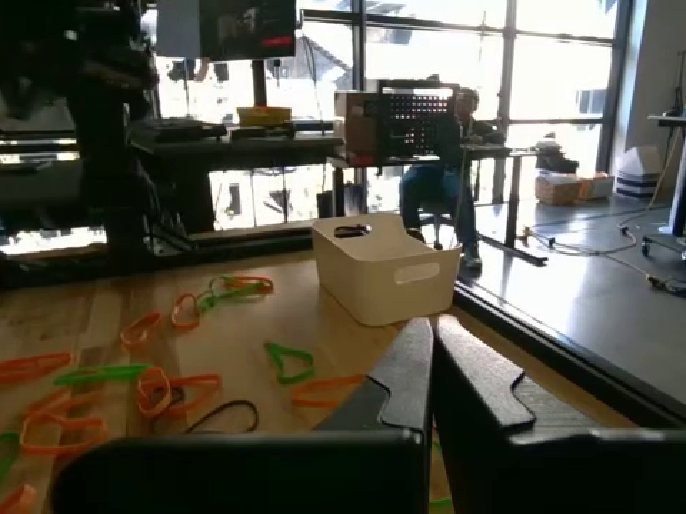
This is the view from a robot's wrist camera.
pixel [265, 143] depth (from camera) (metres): 1.14
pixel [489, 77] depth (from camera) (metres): 3.77
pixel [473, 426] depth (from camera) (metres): 0.07
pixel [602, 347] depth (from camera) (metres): 2.04
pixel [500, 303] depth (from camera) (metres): 0.53
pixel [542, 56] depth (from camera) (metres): 3.93
